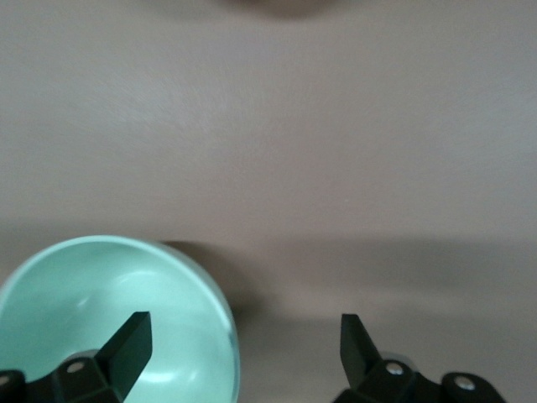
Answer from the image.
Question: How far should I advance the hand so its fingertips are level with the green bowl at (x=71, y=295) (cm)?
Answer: That'd be 4.1 cm.

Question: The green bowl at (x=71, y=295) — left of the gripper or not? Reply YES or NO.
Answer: YES

